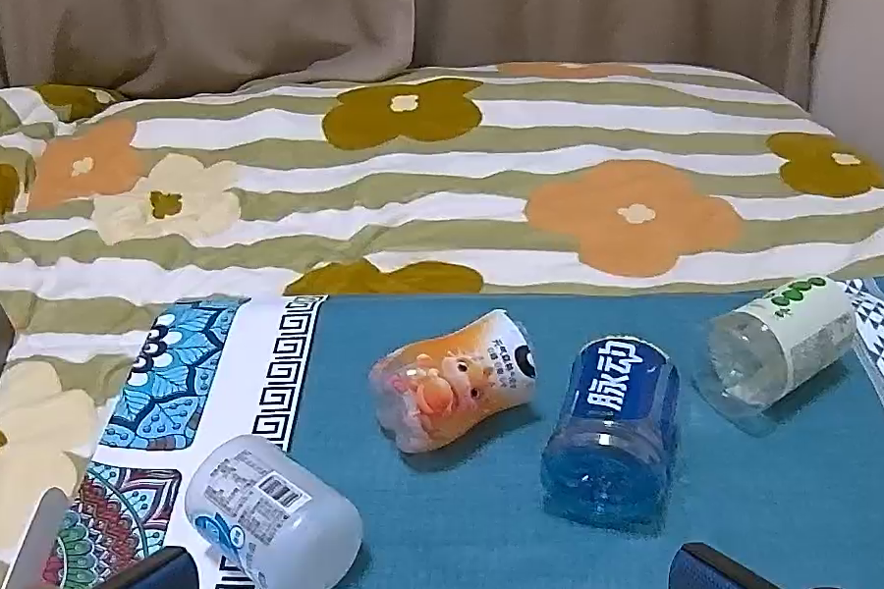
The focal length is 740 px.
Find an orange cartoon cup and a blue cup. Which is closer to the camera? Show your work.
Orange cartoon cup: at (454, 379), depth: about 39.5 cm
Blue cup: at (611, 431), depth: about 34.8 cm
Depths: 34.8 < 39.5
Answer: blue cup
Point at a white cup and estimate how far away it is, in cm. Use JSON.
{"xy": [272, 516], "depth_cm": 32.7}
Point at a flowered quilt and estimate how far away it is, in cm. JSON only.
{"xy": [410, 176], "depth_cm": 102.6}
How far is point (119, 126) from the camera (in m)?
1.22
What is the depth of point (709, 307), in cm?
51.4
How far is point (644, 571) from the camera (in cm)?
36.0
